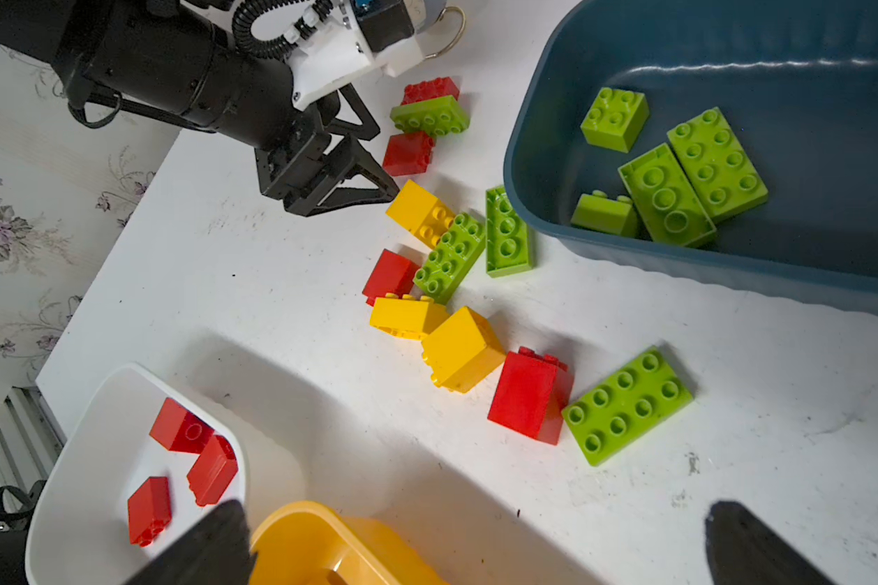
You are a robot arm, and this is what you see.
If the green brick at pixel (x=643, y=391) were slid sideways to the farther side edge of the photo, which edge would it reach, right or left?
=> left
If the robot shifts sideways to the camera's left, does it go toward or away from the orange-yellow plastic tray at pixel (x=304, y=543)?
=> toward
